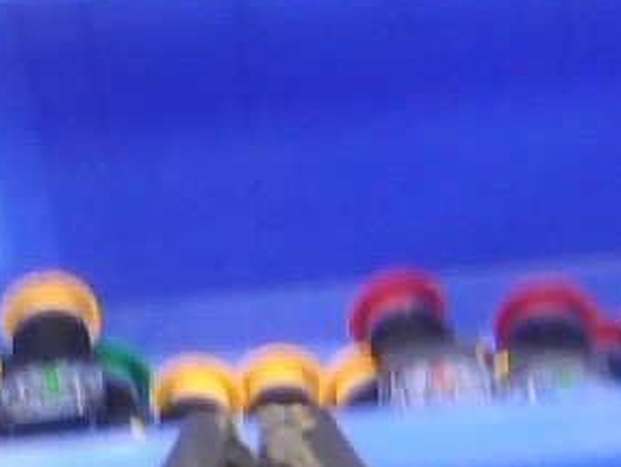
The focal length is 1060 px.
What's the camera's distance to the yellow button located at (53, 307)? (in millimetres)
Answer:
400 millimetres, roughly.
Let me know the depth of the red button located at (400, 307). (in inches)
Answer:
It's roughly 15.7 inches from the lens.
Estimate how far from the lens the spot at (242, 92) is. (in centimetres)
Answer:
Somewhere near 46.1 centimetres.
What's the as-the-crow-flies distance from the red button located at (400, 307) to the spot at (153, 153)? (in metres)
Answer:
Best guess: 0.140 metres.
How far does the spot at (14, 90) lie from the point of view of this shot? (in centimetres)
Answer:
Maybe 44.9 centimetres.
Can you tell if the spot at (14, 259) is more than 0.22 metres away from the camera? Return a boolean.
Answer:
True
